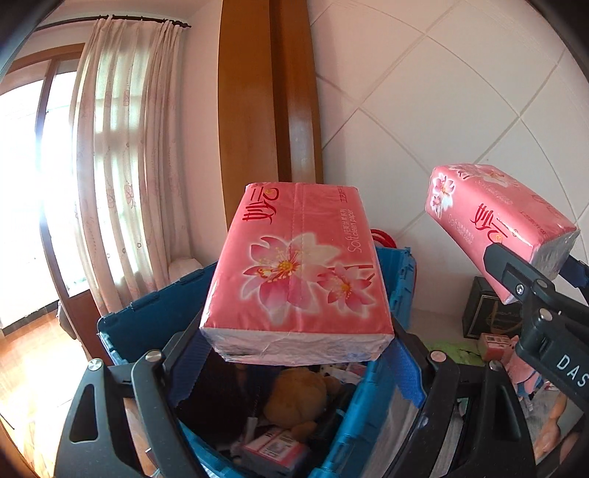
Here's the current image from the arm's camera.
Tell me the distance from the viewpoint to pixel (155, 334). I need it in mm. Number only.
346
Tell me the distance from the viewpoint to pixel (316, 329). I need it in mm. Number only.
86
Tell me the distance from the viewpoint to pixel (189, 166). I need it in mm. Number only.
1283
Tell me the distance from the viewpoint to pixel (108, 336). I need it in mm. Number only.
260
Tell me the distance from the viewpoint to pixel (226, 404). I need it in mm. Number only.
287
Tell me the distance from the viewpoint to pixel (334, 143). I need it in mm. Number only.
751
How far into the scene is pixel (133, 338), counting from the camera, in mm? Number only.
305
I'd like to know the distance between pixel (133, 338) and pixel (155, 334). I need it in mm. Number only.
48
